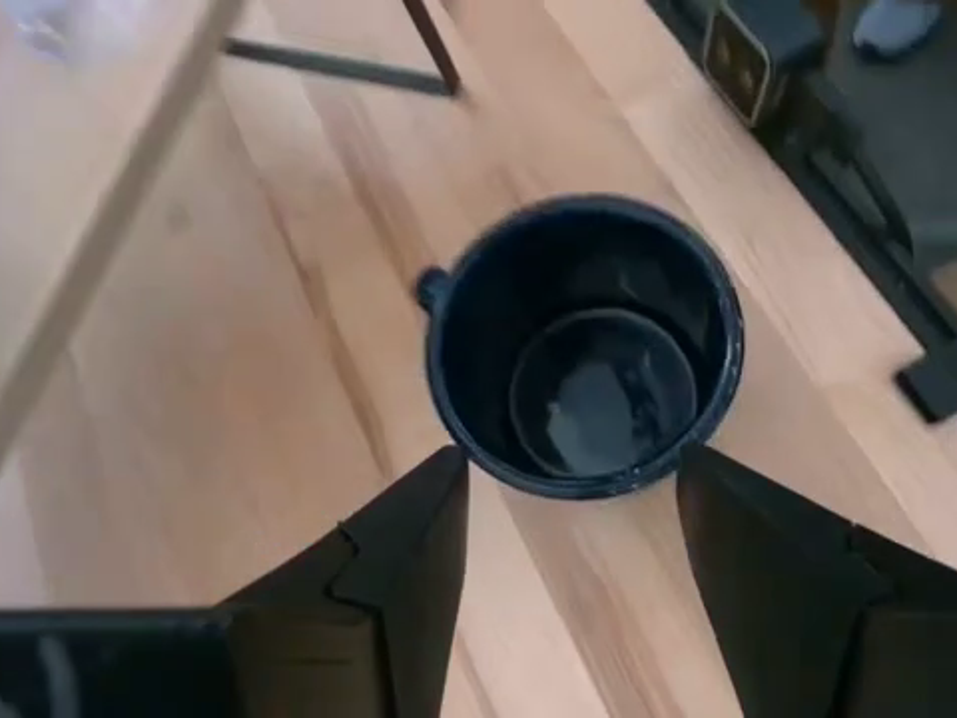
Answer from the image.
The straight-line distance between the thin dark bracket near [298, 58] and the black cup near [585, 330] is 25.6cm.
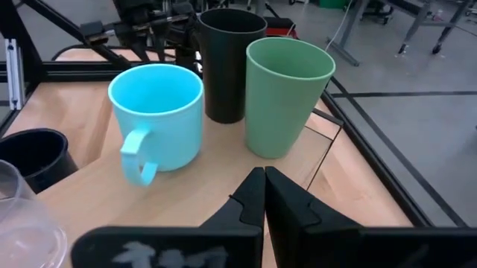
The straight-line distance between the black cup near [33, 148] and the cyan mug near [156, 90] is 26.3cm.
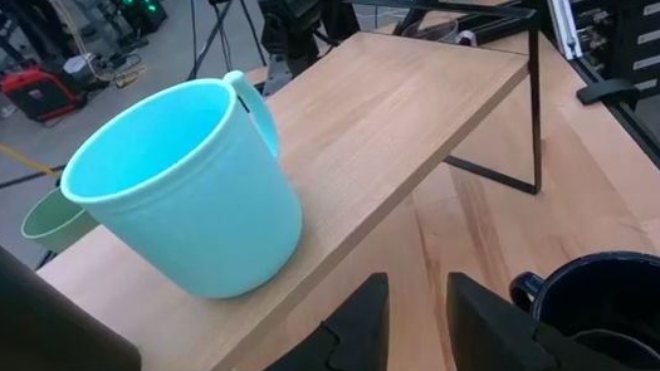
The straight-line distance between the cyan mug near [175, 176] and the thin dark bracket near [502, 11] is 24.5cm.
